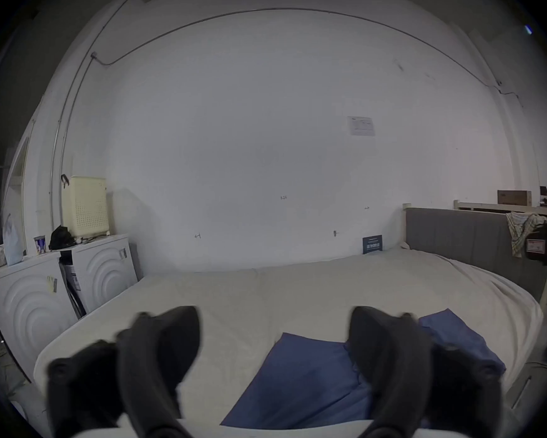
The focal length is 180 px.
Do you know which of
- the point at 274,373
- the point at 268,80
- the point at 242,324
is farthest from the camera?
the point at 268,80

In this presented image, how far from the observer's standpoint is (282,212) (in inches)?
47.41

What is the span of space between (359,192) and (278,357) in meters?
1.165

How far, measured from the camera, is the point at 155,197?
1.197m

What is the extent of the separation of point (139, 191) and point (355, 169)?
170.3 centimetres

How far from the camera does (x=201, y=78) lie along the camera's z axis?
1.116m

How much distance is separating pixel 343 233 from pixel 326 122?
2.697ft

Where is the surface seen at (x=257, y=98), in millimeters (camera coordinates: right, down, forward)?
(-118, -900, 1141)

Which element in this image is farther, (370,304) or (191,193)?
(191,193)

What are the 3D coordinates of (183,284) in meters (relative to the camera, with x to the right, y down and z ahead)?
(-0.531, 0.381, 0.914)

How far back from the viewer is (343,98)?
1.138m

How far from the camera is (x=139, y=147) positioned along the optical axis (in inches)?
45.79

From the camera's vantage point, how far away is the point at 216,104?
1.142m

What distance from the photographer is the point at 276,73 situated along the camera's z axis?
111.8 centimetres

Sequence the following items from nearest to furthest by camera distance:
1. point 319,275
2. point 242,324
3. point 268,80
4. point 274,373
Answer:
point 274,373 < point 242,324 < point 319,275 < point 268,80

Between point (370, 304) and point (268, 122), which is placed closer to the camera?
point (370, 304)

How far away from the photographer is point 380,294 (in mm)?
610

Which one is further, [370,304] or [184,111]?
[184,111]

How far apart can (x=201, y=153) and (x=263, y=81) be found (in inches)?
29.26

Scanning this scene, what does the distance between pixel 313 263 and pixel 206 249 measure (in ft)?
2.507

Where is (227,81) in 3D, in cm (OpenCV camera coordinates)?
(-35.8, -109.9, 112.3)

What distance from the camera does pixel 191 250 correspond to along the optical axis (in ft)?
4.013

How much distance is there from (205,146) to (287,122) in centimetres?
61.1
